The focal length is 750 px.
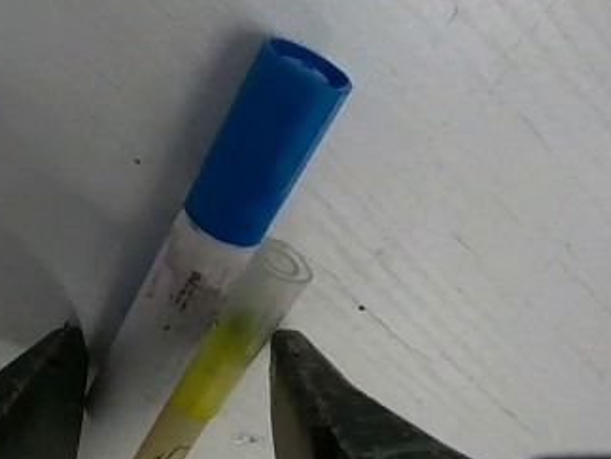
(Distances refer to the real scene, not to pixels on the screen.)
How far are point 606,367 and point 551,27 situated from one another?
8.7 centimetres

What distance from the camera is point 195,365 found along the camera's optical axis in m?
0.146

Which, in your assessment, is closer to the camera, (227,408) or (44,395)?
(44,395)

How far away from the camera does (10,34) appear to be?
0.109 metres

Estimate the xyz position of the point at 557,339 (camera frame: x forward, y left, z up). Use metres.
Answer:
(0.170, -0.054, -0.024)

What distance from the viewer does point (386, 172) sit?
0.448 feet

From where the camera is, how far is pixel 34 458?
106 millimetres

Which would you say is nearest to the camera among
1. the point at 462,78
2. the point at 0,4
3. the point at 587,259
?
the point at 0,4

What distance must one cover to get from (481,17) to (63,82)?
6.7 centimetres

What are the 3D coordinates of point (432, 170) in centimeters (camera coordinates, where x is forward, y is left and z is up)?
(13.9, -2.2, 1.0)

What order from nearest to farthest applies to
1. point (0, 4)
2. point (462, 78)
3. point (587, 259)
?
point (0, 4) < point (462, 78) < point (587, 259)

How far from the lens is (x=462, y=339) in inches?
6.47

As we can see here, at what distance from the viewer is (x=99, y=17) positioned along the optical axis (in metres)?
0.110

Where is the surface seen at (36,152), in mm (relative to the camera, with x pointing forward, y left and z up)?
(120, 45, 13)

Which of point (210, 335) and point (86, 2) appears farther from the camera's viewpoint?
point (210, 335)

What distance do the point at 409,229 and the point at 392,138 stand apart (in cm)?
2.0

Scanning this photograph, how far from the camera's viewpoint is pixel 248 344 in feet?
0.487

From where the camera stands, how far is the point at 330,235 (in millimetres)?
142

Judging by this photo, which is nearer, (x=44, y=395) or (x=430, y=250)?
(x=44, y=395)

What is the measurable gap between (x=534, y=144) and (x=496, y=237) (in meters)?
0.020

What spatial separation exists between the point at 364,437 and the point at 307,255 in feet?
0.189

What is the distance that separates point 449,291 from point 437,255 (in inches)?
0.40

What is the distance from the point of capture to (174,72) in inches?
4.64
